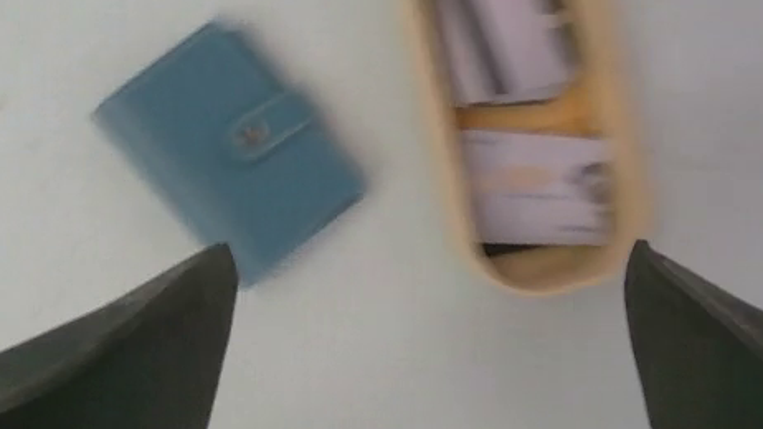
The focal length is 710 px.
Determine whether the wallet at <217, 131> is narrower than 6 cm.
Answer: No
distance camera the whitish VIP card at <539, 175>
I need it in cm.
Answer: 37.4 cm
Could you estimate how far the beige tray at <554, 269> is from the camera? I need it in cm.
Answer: 36.9 cm
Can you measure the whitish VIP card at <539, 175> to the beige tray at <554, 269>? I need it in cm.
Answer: 4.9 cm
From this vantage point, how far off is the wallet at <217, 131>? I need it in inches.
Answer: 12.8 in
